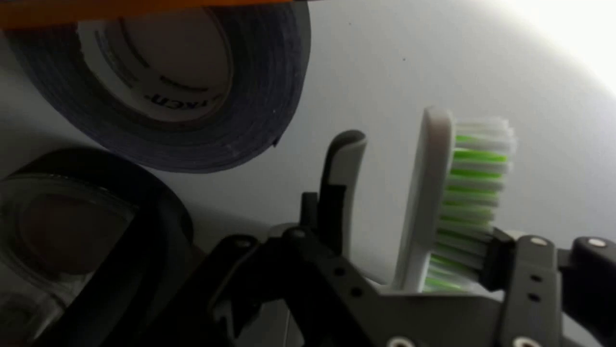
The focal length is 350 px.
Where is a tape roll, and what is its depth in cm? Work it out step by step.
Position in the image: (192, 145)
Edges: (53, 107), (304, 79)
Size in the image = sqrt((304 - 53)**2 + (107 - 79)**2) = 253 px
Actual size ~ 14.3 cm
Depth = focal length * actual size / size in the image = 350 * 14.3 / 253 = 19.8 cm
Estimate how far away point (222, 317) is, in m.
0.092
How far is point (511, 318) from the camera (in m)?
0.077
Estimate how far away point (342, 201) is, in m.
0.144
